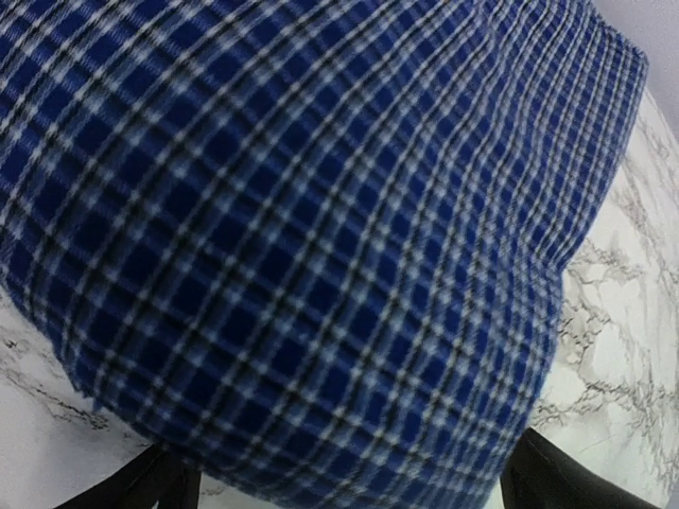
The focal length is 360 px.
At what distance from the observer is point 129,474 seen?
0.201ft

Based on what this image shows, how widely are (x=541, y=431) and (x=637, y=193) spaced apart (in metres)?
0.231

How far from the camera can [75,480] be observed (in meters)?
0.093

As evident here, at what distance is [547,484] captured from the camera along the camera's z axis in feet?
0.206

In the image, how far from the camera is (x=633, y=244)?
234mm

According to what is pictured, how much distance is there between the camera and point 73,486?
0.092 meters

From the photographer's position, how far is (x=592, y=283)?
0.665 ft

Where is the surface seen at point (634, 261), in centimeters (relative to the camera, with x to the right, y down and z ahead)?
(24.2, 0.0, 23.3)

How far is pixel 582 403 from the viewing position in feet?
0.633

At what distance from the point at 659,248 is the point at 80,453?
0.449 m

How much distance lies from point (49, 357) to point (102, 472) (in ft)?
0.156

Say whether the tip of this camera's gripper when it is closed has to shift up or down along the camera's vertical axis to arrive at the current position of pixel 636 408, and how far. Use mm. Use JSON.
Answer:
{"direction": "down", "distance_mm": 77}

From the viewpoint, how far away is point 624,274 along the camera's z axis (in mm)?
223

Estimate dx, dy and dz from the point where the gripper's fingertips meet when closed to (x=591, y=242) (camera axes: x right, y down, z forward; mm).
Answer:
(167, -66, 113)

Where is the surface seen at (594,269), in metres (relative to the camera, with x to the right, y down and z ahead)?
(0.170, 0.006, 0.205)

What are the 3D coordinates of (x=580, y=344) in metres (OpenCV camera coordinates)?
(0.152, 0.053, 0.194)

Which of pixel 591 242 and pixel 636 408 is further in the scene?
pixel 636 408

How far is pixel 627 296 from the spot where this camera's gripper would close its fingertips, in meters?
0.260

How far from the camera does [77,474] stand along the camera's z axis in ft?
0.308

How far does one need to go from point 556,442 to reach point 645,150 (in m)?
0.306

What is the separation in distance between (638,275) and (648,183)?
108 millimetres

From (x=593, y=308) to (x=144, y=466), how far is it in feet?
0.837
